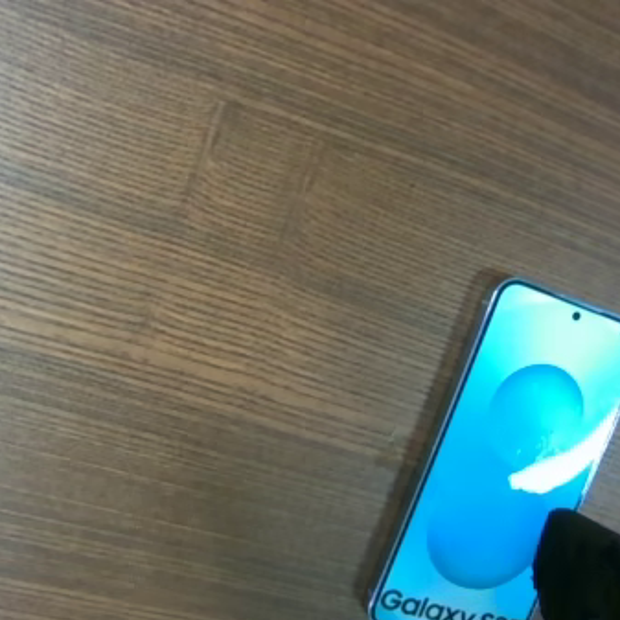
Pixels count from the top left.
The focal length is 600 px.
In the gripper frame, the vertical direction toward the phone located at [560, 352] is down.
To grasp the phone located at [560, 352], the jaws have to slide right.
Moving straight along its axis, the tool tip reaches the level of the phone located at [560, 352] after 0.134 metres.
